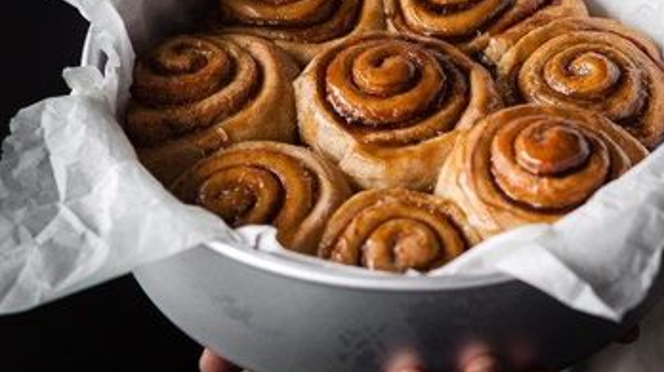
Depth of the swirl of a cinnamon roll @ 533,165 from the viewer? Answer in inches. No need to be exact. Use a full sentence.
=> The z-distance from the camera to the swirl of a cinnamon roll @ 533,165 is 28 inches.
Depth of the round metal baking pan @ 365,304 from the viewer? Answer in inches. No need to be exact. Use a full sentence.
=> The z-distance from the camera to the round metal baking pan @ 365,304 is 26 inches.
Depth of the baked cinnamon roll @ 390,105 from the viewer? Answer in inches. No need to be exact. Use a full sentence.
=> The z-distance from the camera to the baked cinnamon roll @ 390,105 is 29 inches.
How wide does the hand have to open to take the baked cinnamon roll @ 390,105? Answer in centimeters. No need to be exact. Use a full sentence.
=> Width-wise, the baked cinnamon roll @ 390,105 comes in at 8 centimeters.
